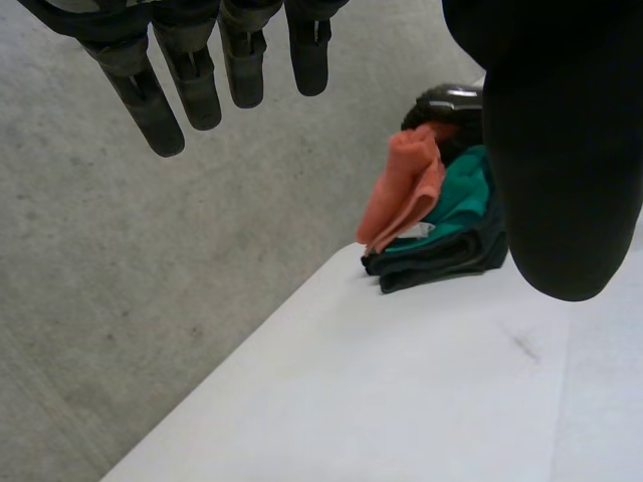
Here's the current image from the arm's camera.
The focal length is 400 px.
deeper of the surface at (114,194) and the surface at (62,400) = The surface at (114,194).
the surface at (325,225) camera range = 96.9 cm.
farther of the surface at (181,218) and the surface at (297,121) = The surface at (297,121).
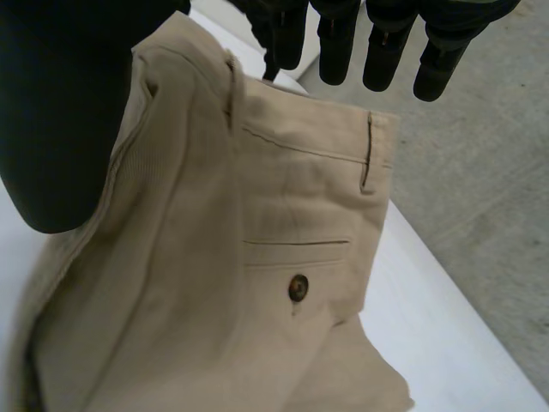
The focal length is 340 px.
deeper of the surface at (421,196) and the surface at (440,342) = The surface at (421,196).
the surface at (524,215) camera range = 59.0 cm.
